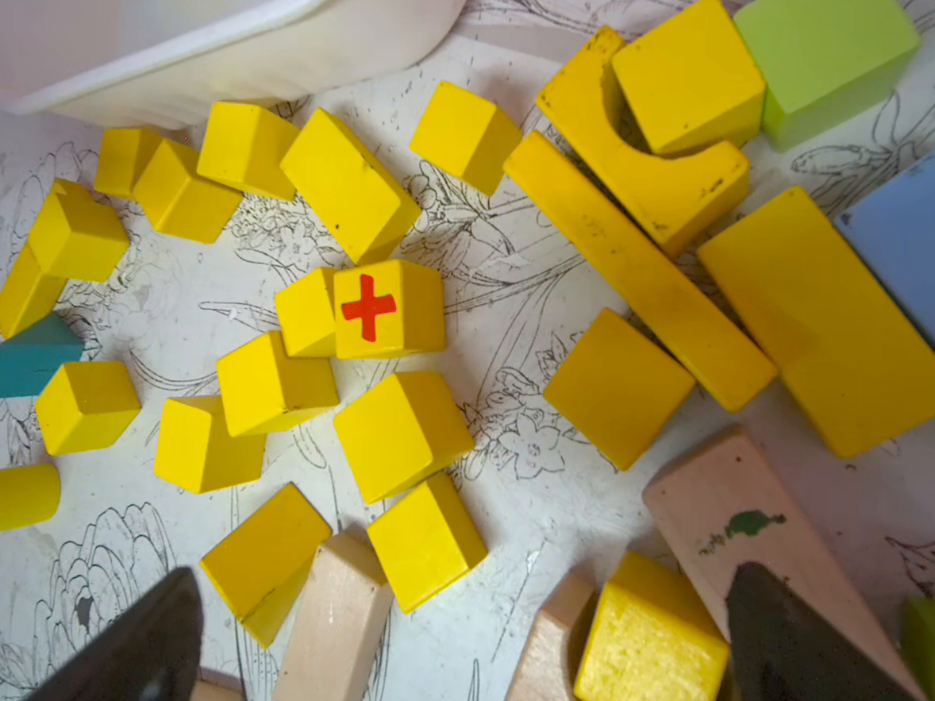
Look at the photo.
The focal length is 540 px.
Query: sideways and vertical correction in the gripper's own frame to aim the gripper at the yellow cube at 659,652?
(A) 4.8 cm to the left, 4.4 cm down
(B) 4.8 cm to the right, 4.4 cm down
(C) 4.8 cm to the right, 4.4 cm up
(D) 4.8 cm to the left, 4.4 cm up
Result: (B) 4.8 cm to the right, 4.4 cm down
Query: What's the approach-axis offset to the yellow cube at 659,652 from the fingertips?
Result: 1.9 cm
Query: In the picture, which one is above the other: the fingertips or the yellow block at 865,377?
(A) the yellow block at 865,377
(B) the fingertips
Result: (A) the yellow block at 865,377
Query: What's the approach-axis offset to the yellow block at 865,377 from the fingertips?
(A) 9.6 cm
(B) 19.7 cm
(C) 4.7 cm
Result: (C) 4.7 cm
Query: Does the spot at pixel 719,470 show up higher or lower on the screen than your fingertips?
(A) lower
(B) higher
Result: (B) higher
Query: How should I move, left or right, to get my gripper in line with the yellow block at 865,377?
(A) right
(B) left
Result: (A) right
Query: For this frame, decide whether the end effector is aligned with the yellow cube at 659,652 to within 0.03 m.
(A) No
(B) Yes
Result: (A) No
